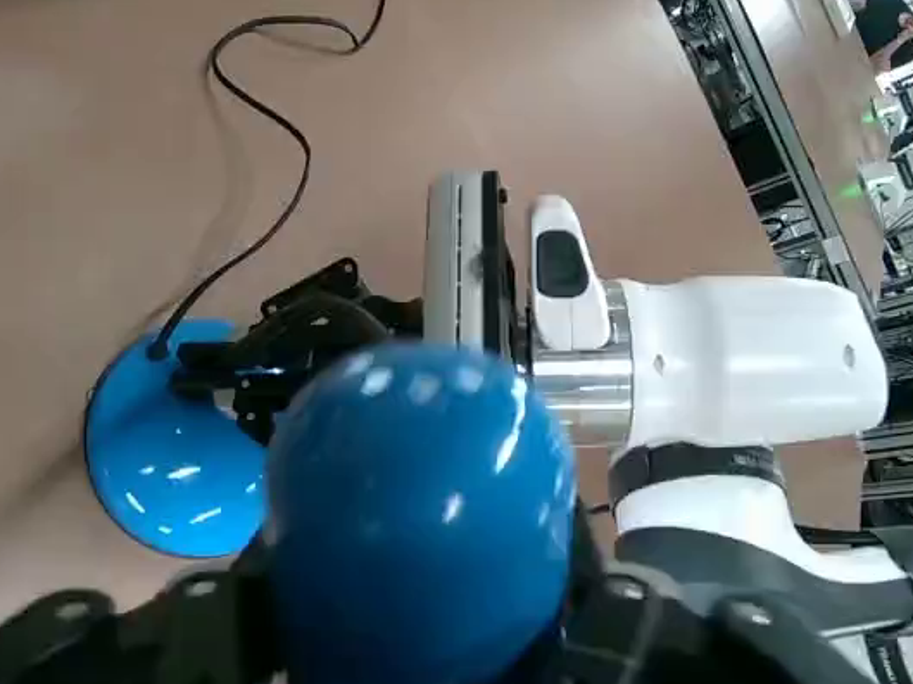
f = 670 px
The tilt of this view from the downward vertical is 48°.
